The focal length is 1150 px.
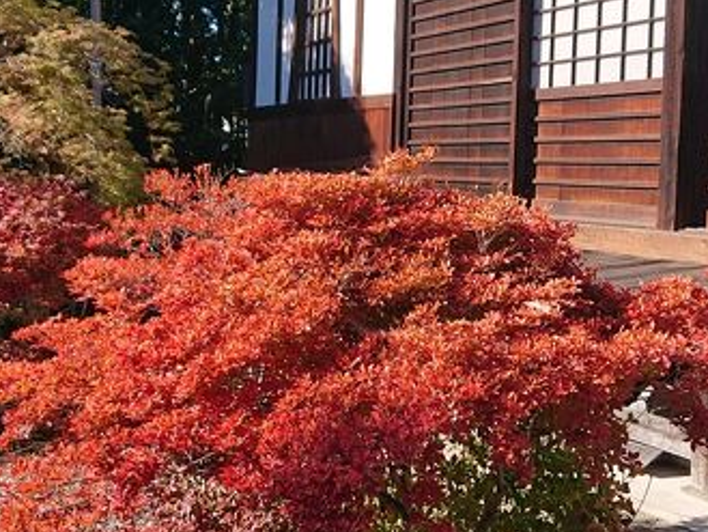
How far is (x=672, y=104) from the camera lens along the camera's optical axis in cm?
606

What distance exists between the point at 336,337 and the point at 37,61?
5.15m

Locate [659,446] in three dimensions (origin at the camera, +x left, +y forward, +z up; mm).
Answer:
(-1638, 6187, -968)

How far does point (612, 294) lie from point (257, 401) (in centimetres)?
139

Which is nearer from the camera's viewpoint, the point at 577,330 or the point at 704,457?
the point at 577,330

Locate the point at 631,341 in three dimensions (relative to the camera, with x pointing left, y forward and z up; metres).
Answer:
(-0.81, 3.36, -0.22)

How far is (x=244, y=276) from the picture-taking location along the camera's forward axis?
144 inches

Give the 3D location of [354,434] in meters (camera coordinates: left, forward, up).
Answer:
(0.00, 2.99, -0.44)

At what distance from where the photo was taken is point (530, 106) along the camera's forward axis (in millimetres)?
7472

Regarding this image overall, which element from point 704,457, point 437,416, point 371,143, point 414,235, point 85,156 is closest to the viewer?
point 437,416

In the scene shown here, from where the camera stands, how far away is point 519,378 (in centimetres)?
313

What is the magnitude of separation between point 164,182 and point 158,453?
289cm

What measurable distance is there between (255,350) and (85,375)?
877mm

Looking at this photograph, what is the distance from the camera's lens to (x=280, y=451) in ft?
10.1

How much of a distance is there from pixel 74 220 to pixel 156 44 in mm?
9636

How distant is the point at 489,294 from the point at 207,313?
90cm

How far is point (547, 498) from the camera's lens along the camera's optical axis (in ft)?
11.5

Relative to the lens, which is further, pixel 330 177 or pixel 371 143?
pixel 371 143

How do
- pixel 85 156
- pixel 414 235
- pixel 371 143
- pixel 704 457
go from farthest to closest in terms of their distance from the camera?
1. pixel 371 143
2. pixel 85 156
3. pixel 704 457
4. pixel 414 235

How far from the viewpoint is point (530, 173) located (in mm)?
7537

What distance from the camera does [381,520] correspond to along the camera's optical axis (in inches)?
132

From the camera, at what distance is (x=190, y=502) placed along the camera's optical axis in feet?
11.2

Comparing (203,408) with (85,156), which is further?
(85,156)
